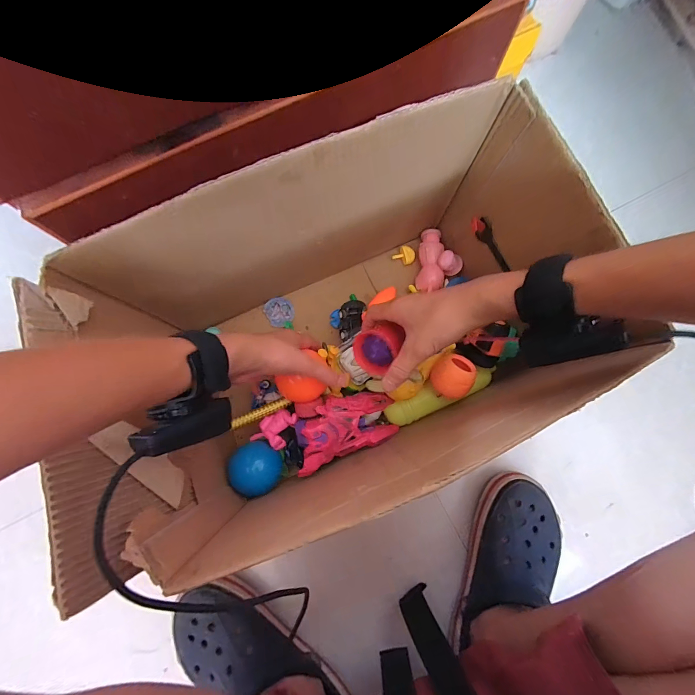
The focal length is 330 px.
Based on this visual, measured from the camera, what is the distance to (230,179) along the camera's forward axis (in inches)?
10.62

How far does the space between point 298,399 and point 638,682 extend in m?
0.34

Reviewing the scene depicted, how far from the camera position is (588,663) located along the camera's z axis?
19.6 cm

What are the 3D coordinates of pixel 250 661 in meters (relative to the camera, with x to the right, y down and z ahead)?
(-0.109, 0.355, 0.363)

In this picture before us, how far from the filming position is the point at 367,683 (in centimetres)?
39.2

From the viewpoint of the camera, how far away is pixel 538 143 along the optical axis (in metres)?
0.29

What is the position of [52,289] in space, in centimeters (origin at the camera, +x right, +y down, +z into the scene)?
(-22.4, -4.4, 25.2)

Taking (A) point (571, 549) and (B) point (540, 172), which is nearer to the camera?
(B) point (540, 172)

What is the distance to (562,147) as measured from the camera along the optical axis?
277 mm

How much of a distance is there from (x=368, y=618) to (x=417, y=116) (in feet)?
1.89

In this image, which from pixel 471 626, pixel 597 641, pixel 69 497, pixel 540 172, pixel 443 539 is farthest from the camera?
pixel 443 539

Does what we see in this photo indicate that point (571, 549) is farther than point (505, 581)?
Yes

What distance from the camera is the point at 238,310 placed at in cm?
48.1

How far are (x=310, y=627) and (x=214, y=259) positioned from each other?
0.47 metres

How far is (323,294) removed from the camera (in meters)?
0.51

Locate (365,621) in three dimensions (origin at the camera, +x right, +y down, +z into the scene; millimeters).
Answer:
(24, 362, 424)

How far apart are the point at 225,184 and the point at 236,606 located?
17.90 inches

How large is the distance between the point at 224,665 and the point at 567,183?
605 mm

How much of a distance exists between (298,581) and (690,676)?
0.39 m

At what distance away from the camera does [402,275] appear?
50.8 centimetres

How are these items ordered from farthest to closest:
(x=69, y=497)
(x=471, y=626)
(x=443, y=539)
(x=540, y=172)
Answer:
(x=443, y=539) > (x=471, y=626) > (x=540, y=172) > (x=69, y=497)

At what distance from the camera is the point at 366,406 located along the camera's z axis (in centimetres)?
41.0
